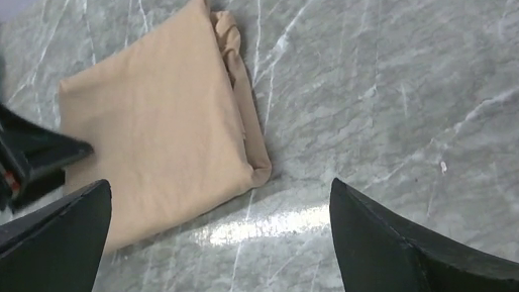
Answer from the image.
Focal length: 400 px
What direction, left or right, puts the gripper in line with the tan cloth at 165,109? Tell me briefly. -> Left, I think.
Forward gap along the approach axis between gripper tips and the tan cloth at 165,109? Report lengths in cm. Tell me briefly. -> 21.5 cm ahead.
